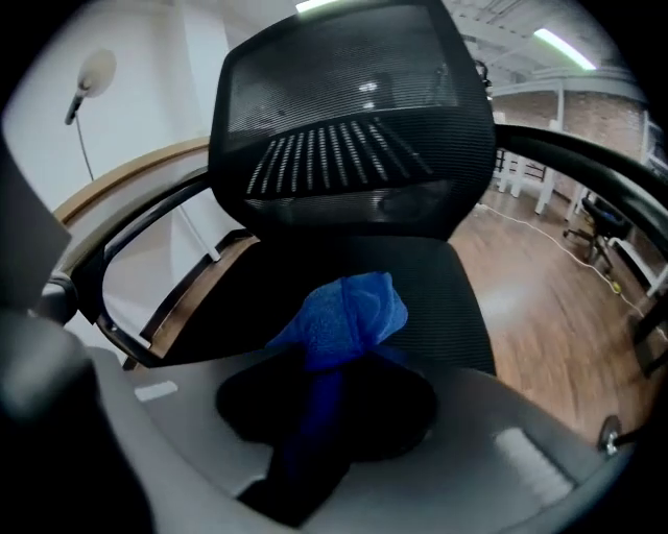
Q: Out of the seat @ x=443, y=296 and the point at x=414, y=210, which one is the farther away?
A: point at x=414, y=210
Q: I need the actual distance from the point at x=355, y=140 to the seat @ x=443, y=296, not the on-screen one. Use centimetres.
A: 25.7
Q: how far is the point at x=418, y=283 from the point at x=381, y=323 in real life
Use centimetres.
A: 14.4
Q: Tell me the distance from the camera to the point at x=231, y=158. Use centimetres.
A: 24.1
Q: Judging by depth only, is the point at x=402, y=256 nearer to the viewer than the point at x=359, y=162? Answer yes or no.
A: No.
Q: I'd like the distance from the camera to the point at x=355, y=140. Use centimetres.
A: 19.5
